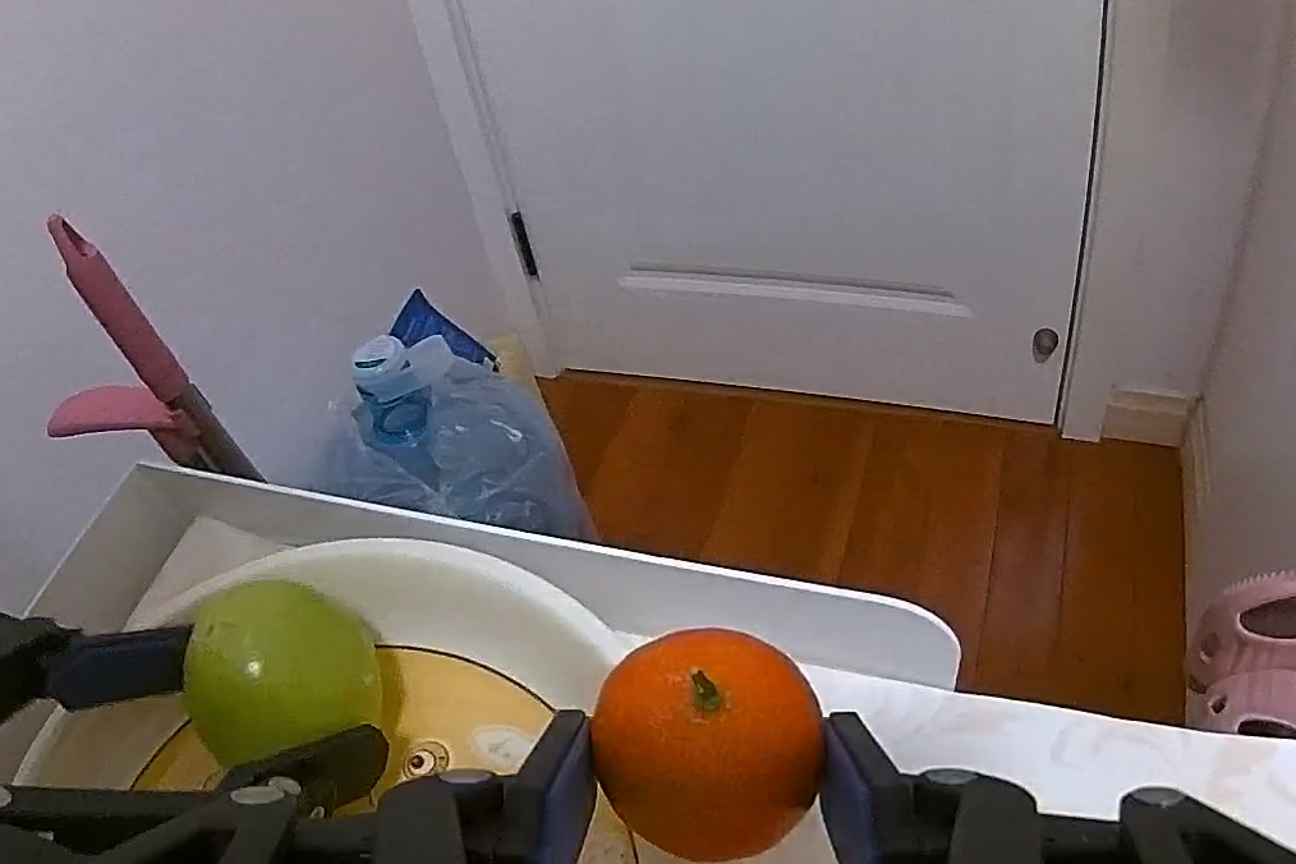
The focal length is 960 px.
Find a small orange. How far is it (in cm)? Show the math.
Location: (704, 724)
Edges: (707, 629), (707, 862)
Apparent span = 862 - 629 = 233 px
Actual span ~ 3.4 cm
Distance from the camera = focal length * actual span / apparent span = 960 * 3.4 / 233 = 14.0 cm
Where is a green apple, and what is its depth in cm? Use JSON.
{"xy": [279, 666], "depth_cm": 21.2}
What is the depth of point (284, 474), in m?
1.01
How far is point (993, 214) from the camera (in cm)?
106.7
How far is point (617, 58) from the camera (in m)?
1.04
